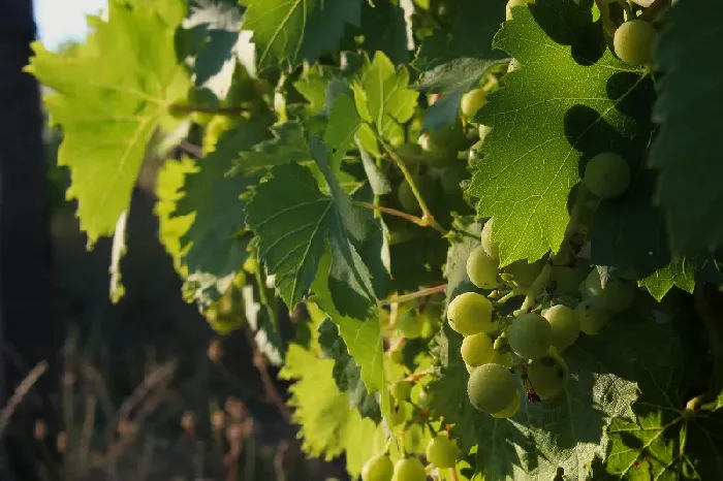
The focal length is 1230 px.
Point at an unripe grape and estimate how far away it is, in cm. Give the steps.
Position in the image: (491, 388)
Opposite edges: (475, 408), (507, 369)
Size in the image = sqrt((507 - 475)^2 + (408 - 369)^2) = 50 px
True size: about 1.5 cm
Depth = focal length * true size / size in the image = 1230 * 1.5 / 50 = 36.9 cm
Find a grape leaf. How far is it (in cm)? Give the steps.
Position in the image: (308, 234)
Opposite edges: (277, 166), (359, 317)
Size in the image = sqrt((359 - 277)^2 + (317 - 166)^2) = 172 px
True size: about 6.2 cm
Depth = focal length * true size / size in the image = 1230 * 6.2 / 172 = 44.3 cm
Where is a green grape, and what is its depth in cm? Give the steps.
Position in the image: (609, 293)
Opposite edges: (580, 286), (633, 298)
Size in the image = sqrt((633 - 580)^2 + (298 - 286)^2) = 54 px
True size: about 1.7 cm
Depth = focal length * true size / size in the image = 1230 * 1.7 / 54 = 38.7 cm
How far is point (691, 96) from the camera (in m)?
0.291
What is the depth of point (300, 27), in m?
0.483
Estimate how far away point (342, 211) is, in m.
0.445
